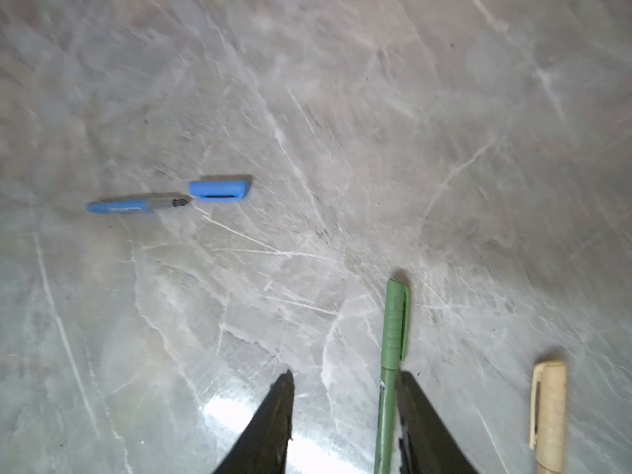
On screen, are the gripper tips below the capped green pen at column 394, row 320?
yes
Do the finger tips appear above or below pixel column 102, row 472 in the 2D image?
above
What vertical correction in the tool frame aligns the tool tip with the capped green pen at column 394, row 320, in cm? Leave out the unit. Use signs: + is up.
-4.8
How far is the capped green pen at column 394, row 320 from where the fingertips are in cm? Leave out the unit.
10.3
